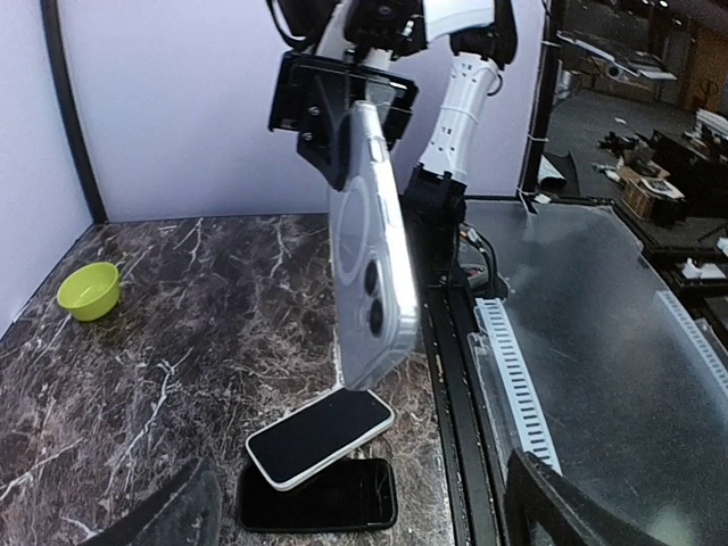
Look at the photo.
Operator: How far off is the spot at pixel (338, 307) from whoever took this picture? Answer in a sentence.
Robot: The spot at pixel (338, 307) appears at a camera distance of 19.5 cm.
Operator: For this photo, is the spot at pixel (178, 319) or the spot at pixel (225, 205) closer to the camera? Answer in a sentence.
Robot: Comparing how far the spot at pixel (178, 319) and the spot at pixel (225, 205) are from the camera, the nearer is the spot at pixel (178, 319).
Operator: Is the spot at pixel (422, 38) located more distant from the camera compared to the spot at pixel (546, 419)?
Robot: no
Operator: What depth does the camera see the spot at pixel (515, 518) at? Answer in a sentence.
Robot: The spot at pixel (515, 518) appears at a camera distance of 7.9 cm.
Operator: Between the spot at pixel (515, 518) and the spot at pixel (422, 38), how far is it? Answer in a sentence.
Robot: Measured point to point, the spot at pixel (422, 38) and the spot at pixel (515, 518) are 38.4 cm apart.
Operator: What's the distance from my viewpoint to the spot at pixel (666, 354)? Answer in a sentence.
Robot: Seen from the camera, the spot at pixel (666, 354) lies at a depth of 45.2 cm.
